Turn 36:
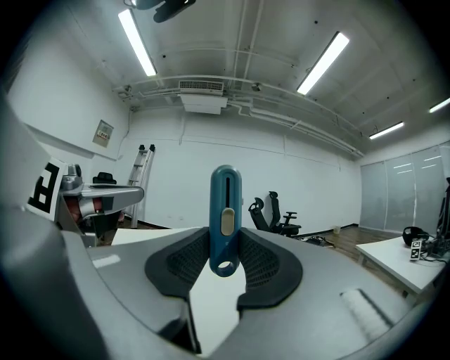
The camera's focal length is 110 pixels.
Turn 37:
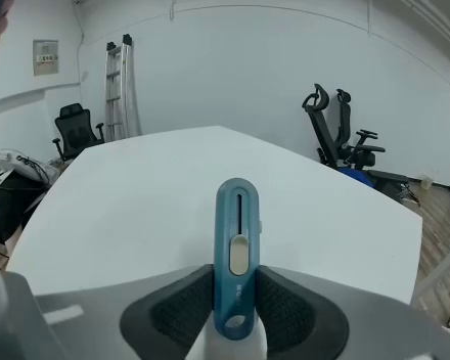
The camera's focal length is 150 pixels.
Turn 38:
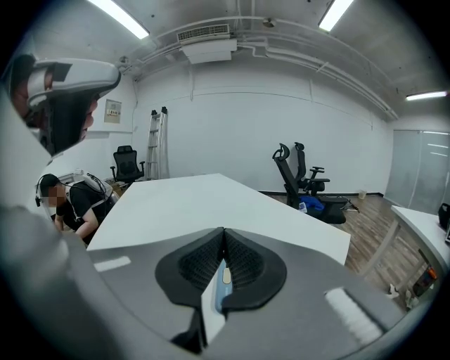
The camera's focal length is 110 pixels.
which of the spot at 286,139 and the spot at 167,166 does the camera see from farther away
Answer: spot at 167,166
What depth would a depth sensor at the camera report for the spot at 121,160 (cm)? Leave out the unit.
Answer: 360
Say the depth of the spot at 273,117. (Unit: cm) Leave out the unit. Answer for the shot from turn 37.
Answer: 491
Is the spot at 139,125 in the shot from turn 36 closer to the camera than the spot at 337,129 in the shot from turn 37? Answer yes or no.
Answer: no
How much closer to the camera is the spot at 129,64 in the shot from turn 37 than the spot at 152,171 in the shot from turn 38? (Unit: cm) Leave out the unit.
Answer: 143
